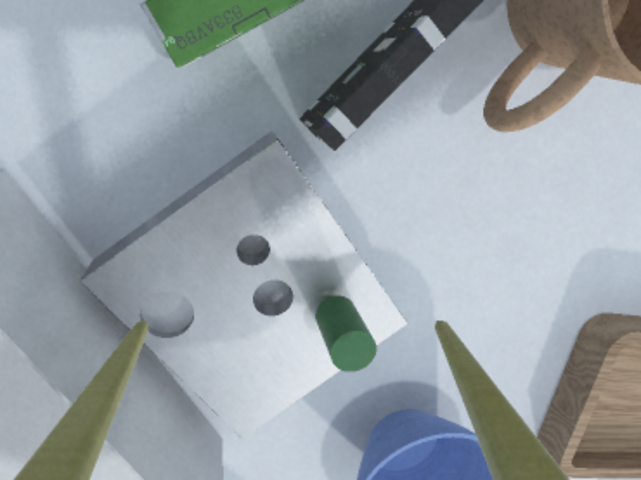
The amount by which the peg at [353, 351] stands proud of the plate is 3.3 centimetres.
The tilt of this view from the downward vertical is 25°.
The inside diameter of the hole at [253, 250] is 1.6 centimetres.
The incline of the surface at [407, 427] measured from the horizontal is 63°.
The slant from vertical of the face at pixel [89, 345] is 0°.
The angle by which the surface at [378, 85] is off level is 0°.
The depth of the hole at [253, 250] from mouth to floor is 1.3 centimetres.
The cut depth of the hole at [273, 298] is 1.2 centimetres.
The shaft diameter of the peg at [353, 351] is 2.2 centimetres.
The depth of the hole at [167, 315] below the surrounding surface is 0.5 centimetres.
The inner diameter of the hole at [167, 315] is 2.6 centimetres.
